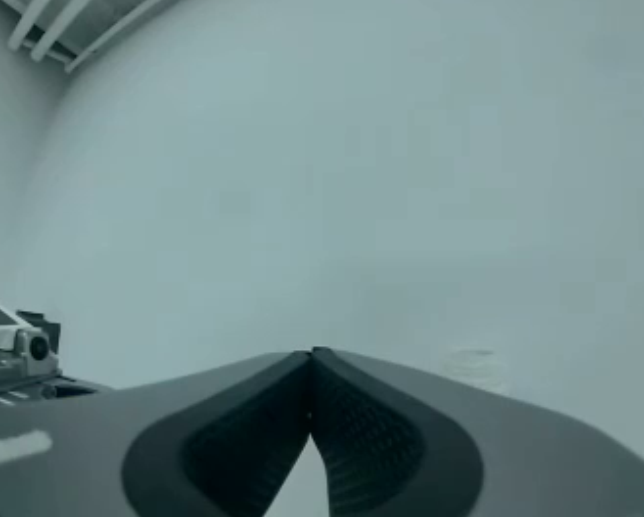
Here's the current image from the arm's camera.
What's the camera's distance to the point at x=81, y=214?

85.8 cm

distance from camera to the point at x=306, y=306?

45.0 cm

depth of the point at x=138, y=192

71.6 cm

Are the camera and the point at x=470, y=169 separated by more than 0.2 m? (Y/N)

Y

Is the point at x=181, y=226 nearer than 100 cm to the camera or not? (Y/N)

Y

